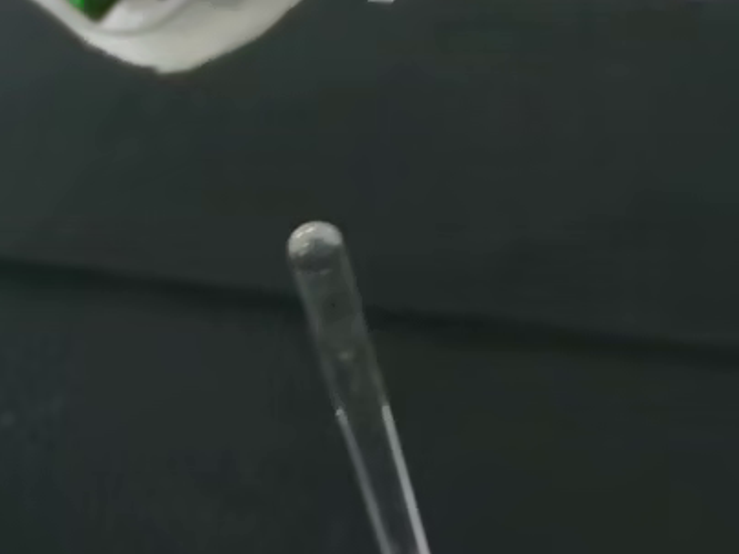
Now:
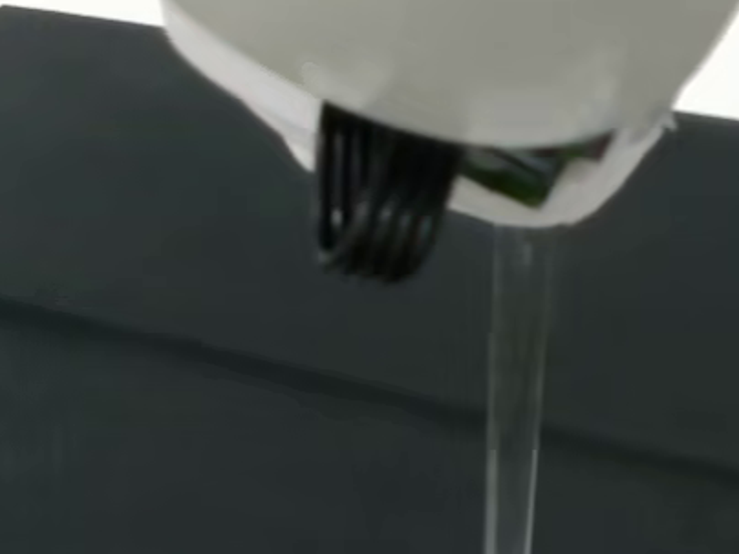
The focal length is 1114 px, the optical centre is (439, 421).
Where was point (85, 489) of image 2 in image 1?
[89, 441]
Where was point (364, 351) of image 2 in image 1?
[360, 271]
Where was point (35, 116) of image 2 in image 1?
[5, 65]
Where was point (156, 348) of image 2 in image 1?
[148, 290]
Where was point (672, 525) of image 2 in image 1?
[690, 416]
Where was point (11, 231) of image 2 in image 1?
out of view
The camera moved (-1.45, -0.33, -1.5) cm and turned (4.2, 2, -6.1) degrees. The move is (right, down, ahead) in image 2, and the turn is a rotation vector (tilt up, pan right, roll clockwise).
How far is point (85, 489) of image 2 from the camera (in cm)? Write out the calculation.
In image 1: (89, 441)
Lens distortion: small
Without the rotation = (89, 441) rotated by (-4.2, -2, 6.1) degrees = (40, 483)
Shift in x = 40 − 85 = -45 px
Pixels from centre = 40 − 439 = -399 px
Depth = (focal length × move right − pixels from centre × move ahead) ÷ shift = (1114 × (-1.45) − (-399) × (-1.5)) ÷ (-45) = (-1615.3 − 598.5) ÷ (-45) = -2213.8 ÷ (-45) = 49.2 cm
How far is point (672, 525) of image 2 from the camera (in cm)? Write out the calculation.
In image 1: (690, 416)
Lens distortion: small
Without the rotation = (690, 416) rotated by (-4.2, -2, 6.1) degrees = (645, 522)
Shift in x = 645 − 672 = -27 px
Pixels from centre = 645 − 439 = 206 px
Depth = (focal length × move right − pixels from centre × move ahead) ÷ shift = (1114 × (-1.45) − 206 × (-1.5)) ÷ (-27) = (-1615.3 − (-309)) ÷ (-27) = -1306.3 ÷ (-27) = 48.4 cm
